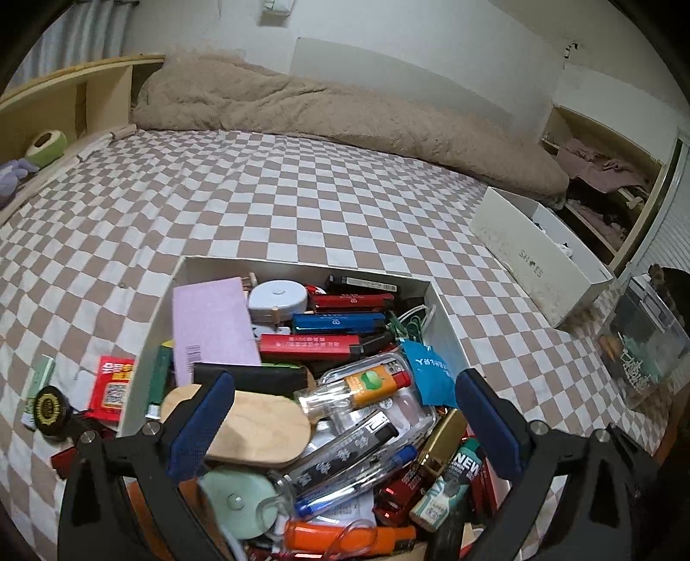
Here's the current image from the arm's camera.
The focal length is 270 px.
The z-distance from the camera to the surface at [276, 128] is 0.732 m.
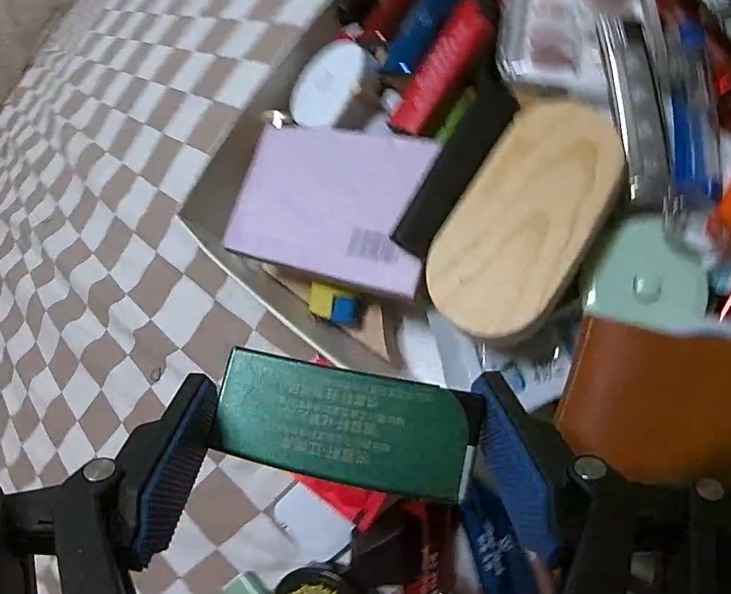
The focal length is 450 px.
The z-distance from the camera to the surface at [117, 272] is 0.306 m.
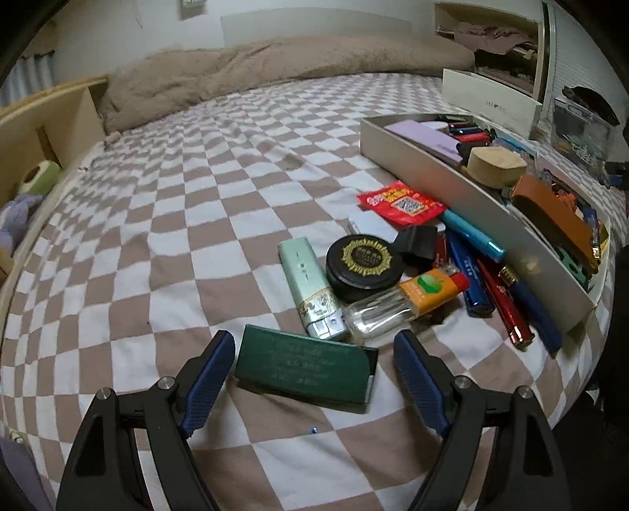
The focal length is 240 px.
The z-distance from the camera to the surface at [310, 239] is 0.184 m.
